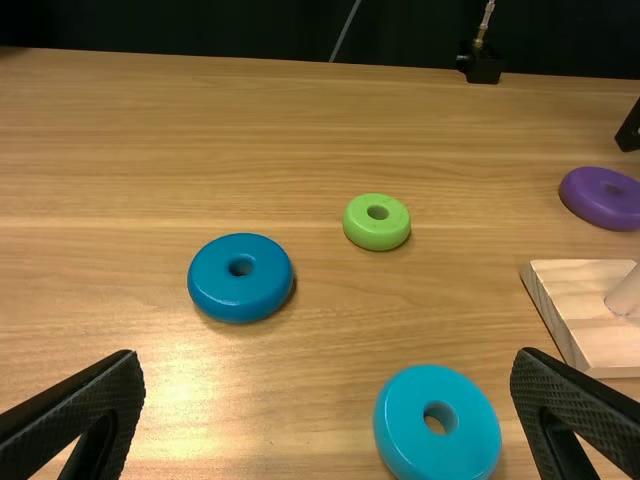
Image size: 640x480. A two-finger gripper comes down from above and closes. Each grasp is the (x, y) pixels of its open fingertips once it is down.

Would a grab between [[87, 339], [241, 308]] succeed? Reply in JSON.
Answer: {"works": false, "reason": "finger_hits_object"}

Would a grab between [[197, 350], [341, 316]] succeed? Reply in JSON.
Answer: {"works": false, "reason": "misses"}

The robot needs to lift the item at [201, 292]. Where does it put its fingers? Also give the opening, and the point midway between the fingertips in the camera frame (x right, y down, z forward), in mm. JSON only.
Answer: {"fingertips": [[172, 292], [306, 275]], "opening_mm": 87, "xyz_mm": [-54, 30, 258]}

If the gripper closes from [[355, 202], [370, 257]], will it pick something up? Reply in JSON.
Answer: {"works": true}

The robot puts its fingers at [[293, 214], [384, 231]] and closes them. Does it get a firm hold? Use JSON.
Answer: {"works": false, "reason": "finger_hits_object"}

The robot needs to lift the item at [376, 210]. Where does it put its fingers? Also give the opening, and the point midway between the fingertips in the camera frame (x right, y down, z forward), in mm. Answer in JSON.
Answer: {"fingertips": [[330, 218], [421, 238]], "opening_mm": 73, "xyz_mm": [40, -8, 307]}

